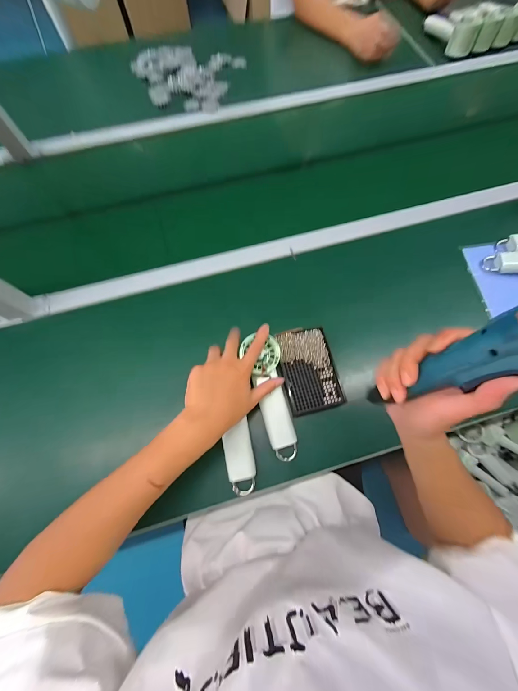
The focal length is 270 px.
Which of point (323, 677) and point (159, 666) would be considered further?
point (159, 666)

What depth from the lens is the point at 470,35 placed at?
28.29 inches

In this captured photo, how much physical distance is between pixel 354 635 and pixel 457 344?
0.875ft

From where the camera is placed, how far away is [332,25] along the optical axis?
743mm

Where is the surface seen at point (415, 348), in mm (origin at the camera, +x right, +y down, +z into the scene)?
(149, 3, 252)

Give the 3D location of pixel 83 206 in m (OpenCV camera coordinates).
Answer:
(-0.509, -0.404, 0.771)

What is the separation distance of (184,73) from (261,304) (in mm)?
688

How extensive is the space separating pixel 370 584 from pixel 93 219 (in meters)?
1.033

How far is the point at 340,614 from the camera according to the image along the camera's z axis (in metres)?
0.256

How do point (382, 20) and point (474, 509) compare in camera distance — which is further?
point (382, 20)

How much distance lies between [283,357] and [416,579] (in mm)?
310

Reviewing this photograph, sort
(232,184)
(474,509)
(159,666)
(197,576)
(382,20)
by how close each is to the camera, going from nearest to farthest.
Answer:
(159,666) < (474,509) < (197,576) < (382,20) < (232,184)

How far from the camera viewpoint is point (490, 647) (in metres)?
0.195

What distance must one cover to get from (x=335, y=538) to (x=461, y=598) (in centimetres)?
17.9

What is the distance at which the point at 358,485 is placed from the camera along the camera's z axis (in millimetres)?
529

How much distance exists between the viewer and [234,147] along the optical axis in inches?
35.27

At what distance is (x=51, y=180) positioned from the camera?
694 millimetres

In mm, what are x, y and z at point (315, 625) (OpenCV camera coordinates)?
(53, 264, 250)

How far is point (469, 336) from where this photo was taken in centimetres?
21.8

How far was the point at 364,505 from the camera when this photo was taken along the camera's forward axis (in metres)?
0.496

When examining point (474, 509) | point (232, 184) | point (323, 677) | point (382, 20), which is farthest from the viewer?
point (232, 184)

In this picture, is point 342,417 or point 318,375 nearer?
point 318,375

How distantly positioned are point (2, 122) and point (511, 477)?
160.3 cm
